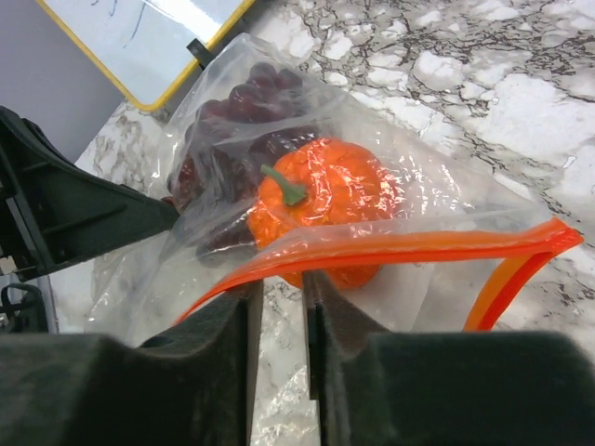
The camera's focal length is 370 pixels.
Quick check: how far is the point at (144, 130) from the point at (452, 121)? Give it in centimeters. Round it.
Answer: approx 34 centimeters
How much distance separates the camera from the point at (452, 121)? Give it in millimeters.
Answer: Roughly 205 millimeters from the viewpoint.
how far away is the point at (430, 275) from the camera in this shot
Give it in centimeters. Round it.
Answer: I'd estimate 18 centimeters.
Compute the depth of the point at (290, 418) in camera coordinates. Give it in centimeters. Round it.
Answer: Maybe 19 centimeters.
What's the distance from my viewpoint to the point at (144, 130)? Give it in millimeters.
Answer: Approximately 410 millimeters.
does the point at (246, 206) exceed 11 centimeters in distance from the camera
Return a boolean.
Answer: true
